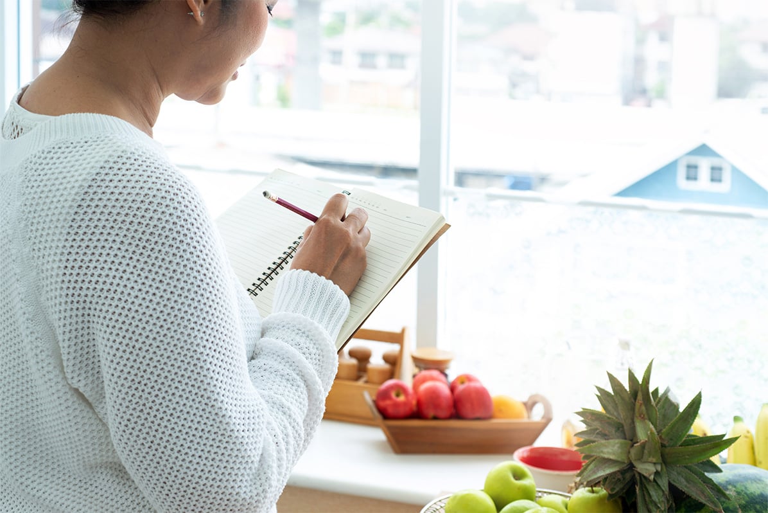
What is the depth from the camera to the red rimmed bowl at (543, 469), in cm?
142.5
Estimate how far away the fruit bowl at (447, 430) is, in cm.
164.0
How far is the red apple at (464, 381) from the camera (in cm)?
171.2
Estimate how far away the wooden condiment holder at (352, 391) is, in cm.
180.2
